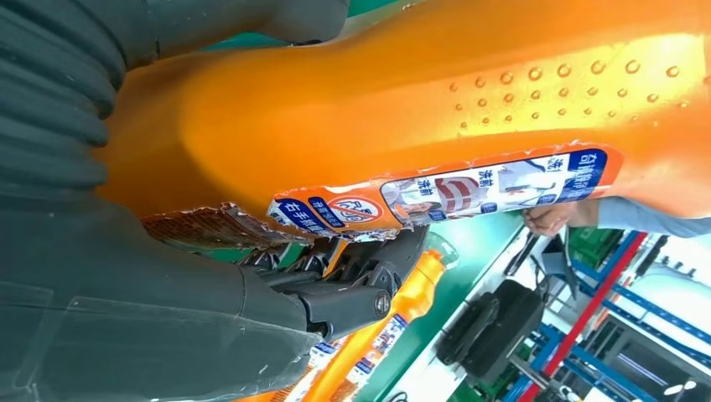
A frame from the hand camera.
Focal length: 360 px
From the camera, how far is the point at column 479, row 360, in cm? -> 80.3 centimetres.
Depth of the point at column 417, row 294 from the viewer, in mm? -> 445 millimetres.
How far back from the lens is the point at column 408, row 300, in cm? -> 44.1 centimetres.
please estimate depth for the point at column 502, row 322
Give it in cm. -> 80.1 centimetres.
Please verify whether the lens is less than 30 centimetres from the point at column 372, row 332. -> No.
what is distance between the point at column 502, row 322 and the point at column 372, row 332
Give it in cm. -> 49.9 centimetres.
